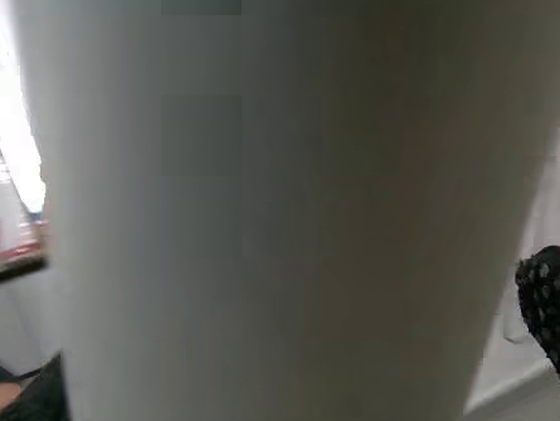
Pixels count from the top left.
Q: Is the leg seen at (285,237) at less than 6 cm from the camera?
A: Yes.
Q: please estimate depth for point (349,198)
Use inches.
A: That's 1.7 in.
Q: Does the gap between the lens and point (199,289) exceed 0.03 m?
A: Yes.
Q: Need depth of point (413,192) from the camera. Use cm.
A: Its depth is about 4.2 cm.
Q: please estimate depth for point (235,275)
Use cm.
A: It's roughly 4.6 cm from the lens.
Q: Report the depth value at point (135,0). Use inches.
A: It's 2.4 in away.
